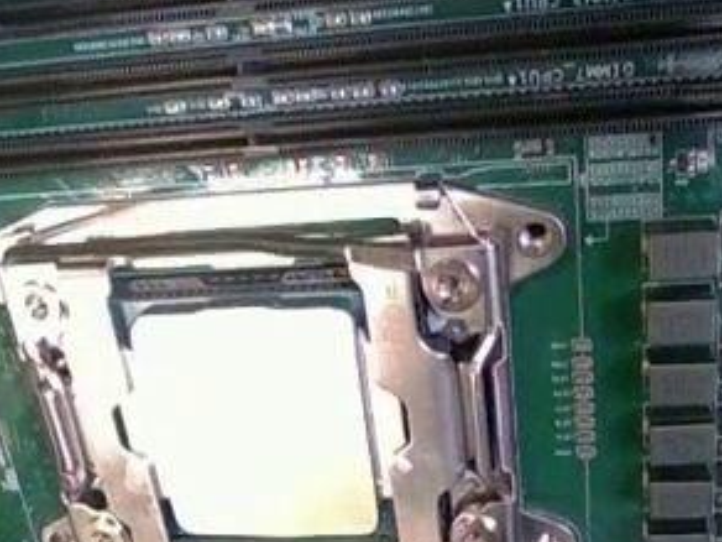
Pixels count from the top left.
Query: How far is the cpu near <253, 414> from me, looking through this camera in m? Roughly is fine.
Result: 0.16 meters.
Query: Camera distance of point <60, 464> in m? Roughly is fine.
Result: 0.17 meters.
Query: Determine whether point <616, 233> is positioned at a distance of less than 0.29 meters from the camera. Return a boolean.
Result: True
